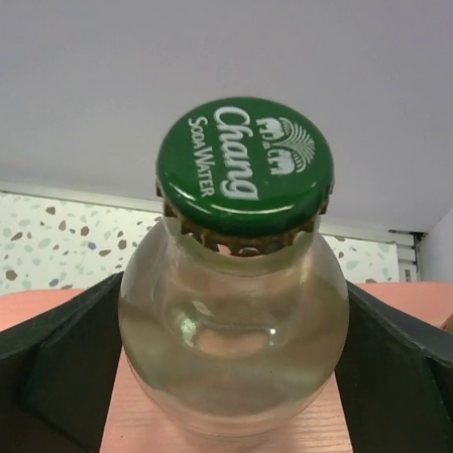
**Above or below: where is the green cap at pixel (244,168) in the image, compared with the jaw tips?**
above

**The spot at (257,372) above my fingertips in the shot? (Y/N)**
N

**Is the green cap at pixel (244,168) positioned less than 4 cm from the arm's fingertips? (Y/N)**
N

